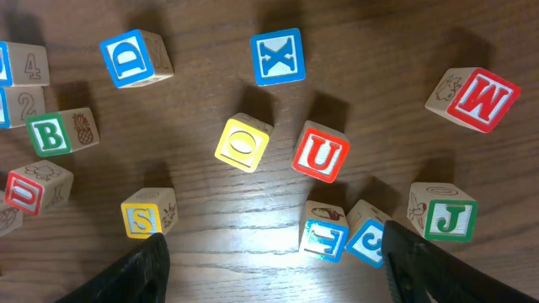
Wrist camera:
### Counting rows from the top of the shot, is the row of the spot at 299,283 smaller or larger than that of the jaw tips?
larger

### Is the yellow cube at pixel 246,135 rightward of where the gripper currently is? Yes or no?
no

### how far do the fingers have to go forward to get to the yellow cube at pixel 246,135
9.5cm

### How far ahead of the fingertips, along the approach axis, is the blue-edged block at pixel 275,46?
10.1cm

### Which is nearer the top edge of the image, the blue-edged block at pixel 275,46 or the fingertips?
the blue-edged block at pixel 275,46

